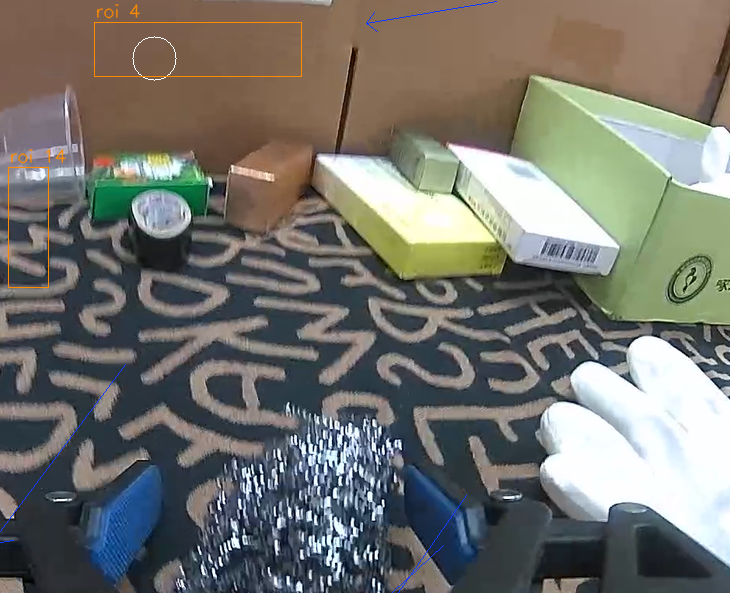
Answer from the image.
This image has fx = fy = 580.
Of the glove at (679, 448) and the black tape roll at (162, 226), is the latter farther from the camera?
yep

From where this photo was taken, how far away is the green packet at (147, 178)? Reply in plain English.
The camera is separated from the green packet at (147, 178) by 284 millimetres.

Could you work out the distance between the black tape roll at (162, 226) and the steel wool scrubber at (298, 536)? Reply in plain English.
The distance from the black tape roll at (162, 226) to the steel wool scrubber at (298, 536) is 172 millimetres.

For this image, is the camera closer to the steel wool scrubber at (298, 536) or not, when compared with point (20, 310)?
yep

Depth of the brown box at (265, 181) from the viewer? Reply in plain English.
Seen from the camera, the brown box at (265, 181) lies at a depth of 281 millimetres.

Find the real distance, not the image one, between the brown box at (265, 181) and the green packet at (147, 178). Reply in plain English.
The distance of the brown box at (265, 181) from the green packet at (147, 178) is about 66 millimetres.

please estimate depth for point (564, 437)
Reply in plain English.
Measured from the camera, point (564, 437) is 180 millimetres away.

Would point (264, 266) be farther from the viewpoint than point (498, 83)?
nope

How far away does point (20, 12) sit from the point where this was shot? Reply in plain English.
The range from the camera to point (20, 12) is 256 millimetres.

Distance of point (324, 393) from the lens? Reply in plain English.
The estimated depth of point (324, 393) from the camera is 207 millimetres.

